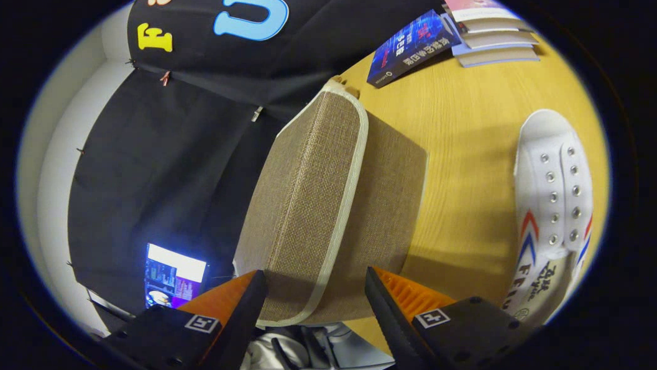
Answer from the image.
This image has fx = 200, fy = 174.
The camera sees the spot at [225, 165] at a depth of 102 centimeters.
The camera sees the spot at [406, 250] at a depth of 23 centimeters.
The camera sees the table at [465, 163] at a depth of 21 centimeters.
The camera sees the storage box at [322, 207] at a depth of 16 centimeters.
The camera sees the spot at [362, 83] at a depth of 54 centimeters.
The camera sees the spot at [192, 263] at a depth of 80 centimeters.
